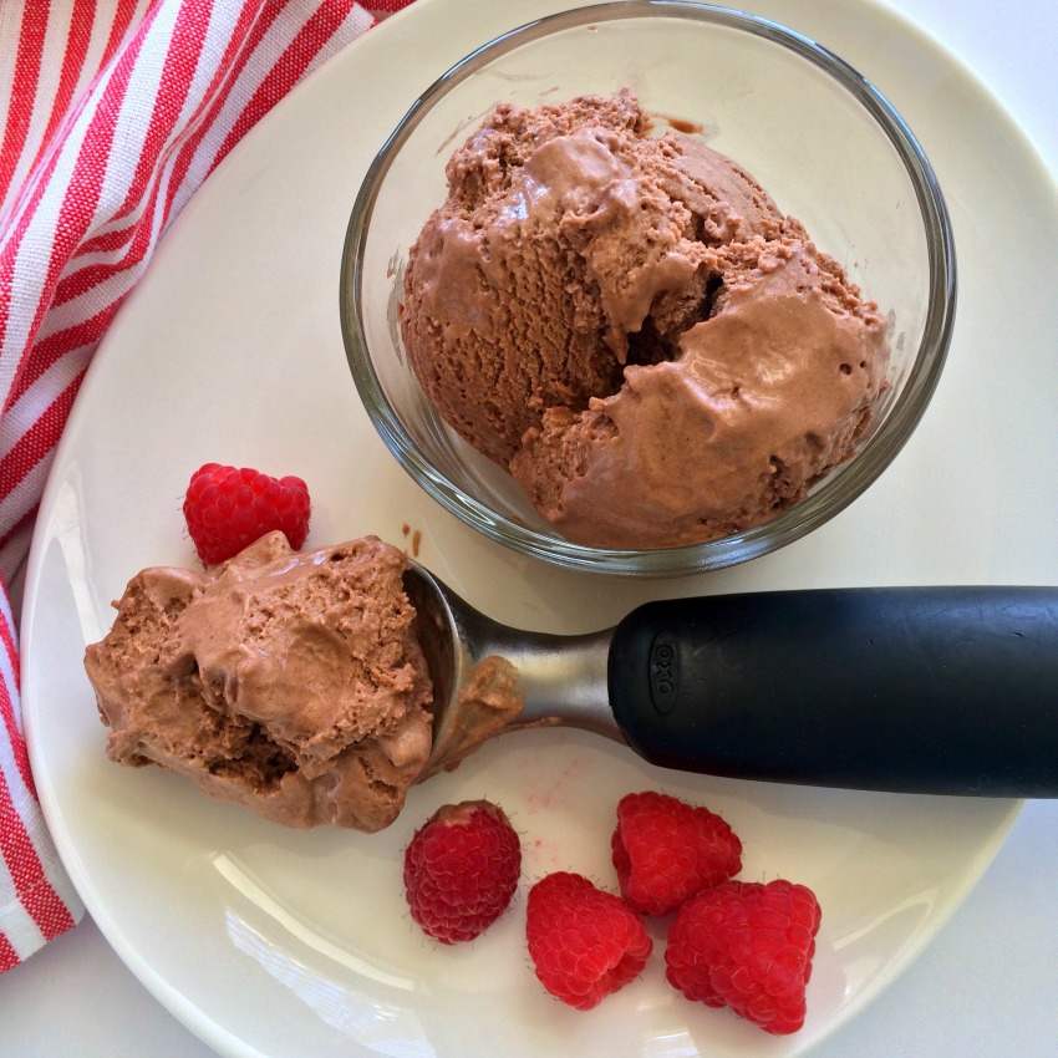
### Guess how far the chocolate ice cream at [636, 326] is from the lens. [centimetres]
Maybe 20.8 cm.

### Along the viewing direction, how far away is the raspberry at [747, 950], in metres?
I'd say 0.221 m.

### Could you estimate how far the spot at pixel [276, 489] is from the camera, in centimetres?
Looks like 24.2 cm.

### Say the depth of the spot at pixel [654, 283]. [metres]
0.205 m or so.

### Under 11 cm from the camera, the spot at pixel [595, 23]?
no

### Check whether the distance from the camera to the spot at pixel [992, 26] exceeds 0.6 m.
no

